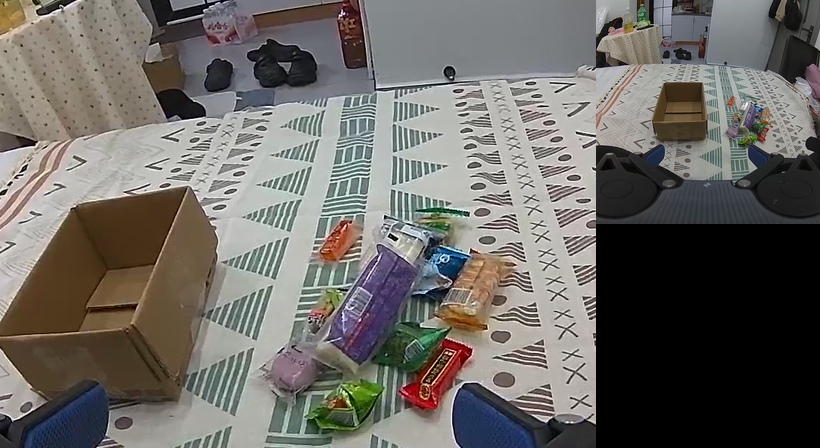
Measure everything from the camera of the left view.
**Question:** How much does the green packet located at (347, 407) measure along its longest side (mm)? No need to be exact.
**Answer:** 54 mm

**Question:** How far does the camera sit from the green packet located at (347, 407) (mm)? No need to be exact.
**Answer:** 389 mm

